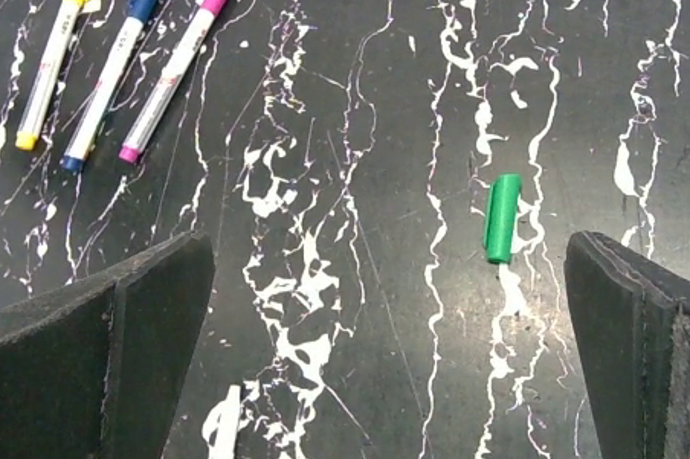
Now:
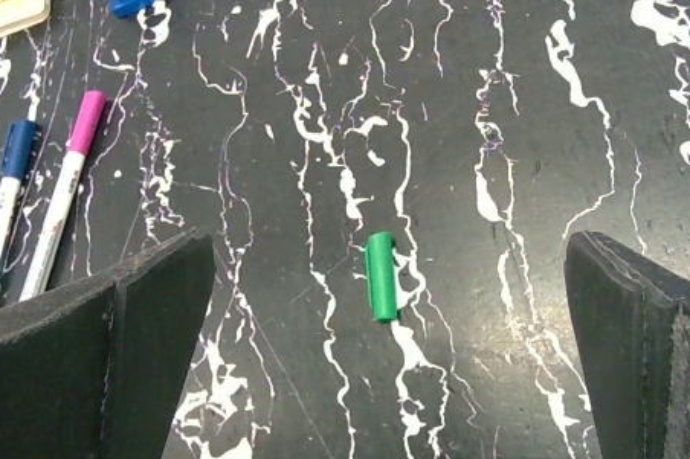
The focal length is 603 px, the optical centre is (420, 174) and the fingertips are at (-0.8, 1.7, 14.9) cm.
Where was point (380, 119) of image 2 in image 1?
[531, 62]
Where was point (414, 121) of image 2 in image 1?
[567, 73]
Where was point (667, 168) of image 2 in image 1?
out of view
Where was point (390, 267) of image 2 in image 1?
[512, 211]
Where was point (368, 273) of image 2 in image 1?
[488, 211]
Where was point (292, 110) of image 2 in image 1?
[440, 28]
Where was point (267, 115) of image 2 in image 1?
[413, 26]
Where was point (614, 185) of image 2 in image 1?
out of view
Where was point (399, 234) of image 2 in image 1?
[526, 180]
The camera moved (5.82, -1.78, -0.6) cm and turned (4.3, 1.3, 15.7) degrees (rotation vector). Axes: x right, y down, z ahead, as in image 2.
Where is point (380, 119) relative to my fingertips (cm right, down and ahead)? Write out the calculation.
In image 1: (531, 62)
Lens distortion: small
Without the rotation = (531, 62) rotated by (-4.3, -1.3, -15.7) degrees = (488, 85)
Parallax in x = 488 - 380 = 108 px
Pixels from centre = 488 - 420 = 68 px
Depth = (focal length · move right - pixels from centre · move ahead) / parallax = (603 · 5.82 - 68 · (-0.6)) / 108 = (3509.46 - (-40.8)) / 108 = 3550.26 / 108 = 32.9 cm
Right of the camera = (x - centre x) · depth / focal length = (380 - 420) · 32.9 / 603 = -2.2 cm
Down from the camera = (y - centre y) · depth / focal length = (119 - 174) · 32.9 / 603 = -3.0 cm
From the fingertips = (right, down, depth) - fingertips = (-2.2, -3.0, 32.9) - (-0.8, 1.7, 14.9) = (-1.4, -4.7, 18.0) cm
Between the fingers? no
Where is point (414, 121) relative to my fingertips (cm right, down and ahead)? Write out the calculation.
In image 1: (567, 73)
Lens distortion: small
Without the rotation = (567, 73) rotated by (-4.3, -1.3, -15.7) degrees = (525, 85)
Parallax in x = 525 - 414 = 111 px
Pixels from centre = 525 - 420 = 105 px
Depth = (focal length · move right - pixels from centre · move ahead) / parallax = (603 · 5.82 - 105 · (-0.6)) / 111 = (3509.46 - (-63)) / 111 = 3572.46 / 111 = 32.2 cm
Right of the camera = (x - centre x) · depth / focal length = (414 - 420) · 32.2 / 603 = -0.3 cm
Down from the camera = (y - centre y) · depth / focal length = (121 - 174) · 32.2 / 603 = -2.8 cm
From the fingertips = (right, down, depth) - fingertips = (-0.3, -2.8, 32.2) - (-0.8, 1.7, 14.9) = (0.5, -4.5, 17.3) cm
Between the fingers? no
